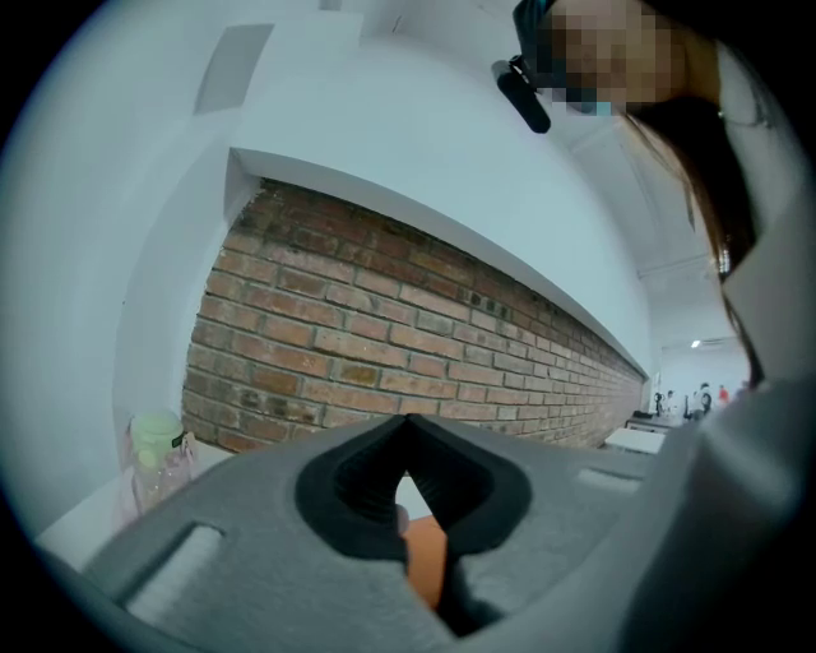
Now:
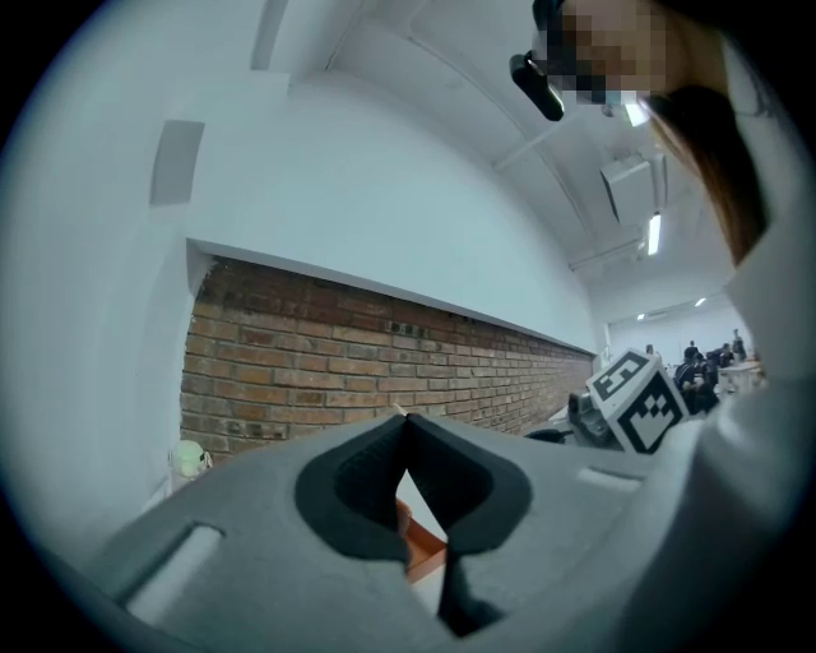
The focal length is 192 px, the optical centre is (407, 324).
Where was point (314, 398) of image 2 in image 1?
[365, 375]
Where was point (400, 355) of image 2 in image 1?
[478, 336]
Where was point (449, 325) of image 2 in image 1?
[532, 310]
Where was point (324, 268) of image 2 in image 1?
[405, 198]
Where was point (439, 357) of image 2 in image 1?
[518, 347]
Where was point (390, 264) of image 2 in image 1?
[485, 213]
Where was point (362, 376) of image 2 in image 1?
[430, 356]
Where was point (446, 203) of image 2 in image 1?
[534, 169]
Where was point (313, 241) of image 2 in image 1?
[392, 165]
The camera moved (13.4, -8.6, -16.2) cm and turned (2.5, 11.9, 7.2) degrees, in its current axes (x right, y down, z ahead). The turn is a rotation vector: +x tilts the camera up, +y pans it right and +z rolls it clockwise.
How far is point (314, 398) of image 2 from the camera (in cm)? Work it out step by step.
In image 1: (365, 375)
Lens distortion: too large to triangulate
Depth ~ 58.3 cm
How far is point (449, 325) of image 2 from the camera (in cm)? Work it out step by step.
In image 1: (532, 310)
Lens distortion: too large to triangulate
Depth ~ 97.0 cm
